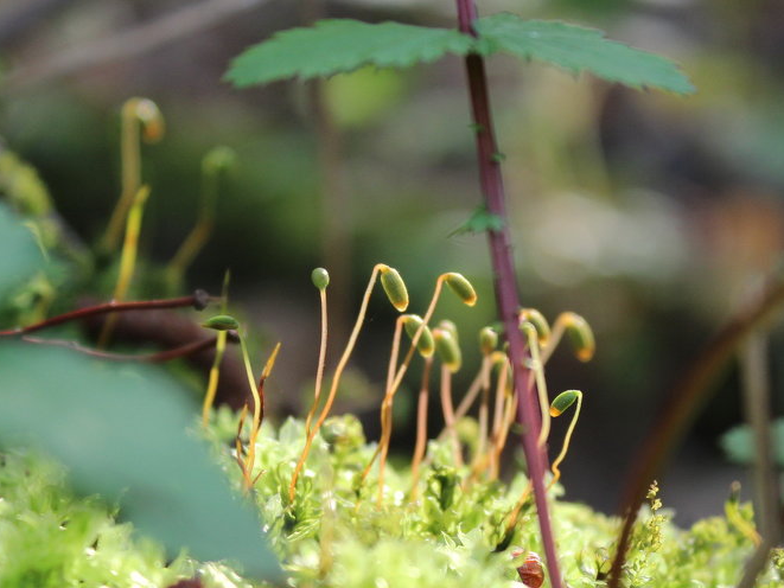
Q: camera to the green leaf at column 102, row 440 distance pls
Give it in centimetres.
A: Roughly 10.3 cm.
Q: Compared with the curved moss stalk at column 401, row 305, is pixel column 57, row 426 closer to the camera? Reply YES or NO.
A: YES
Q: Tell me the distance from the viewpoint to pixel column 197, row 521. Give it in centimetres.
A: Around 10.2 cm.
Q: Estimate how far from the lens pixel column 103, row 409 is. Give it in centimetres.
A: Pixel column 103, row 409 sits about 10.5 cm away.
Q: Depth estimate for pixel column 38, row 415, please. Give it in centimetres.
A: Close to 10.4 cm.
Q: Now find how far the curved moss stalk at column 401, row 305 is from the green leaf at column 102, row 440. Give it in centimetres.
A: The distance is about 5.2 cm.
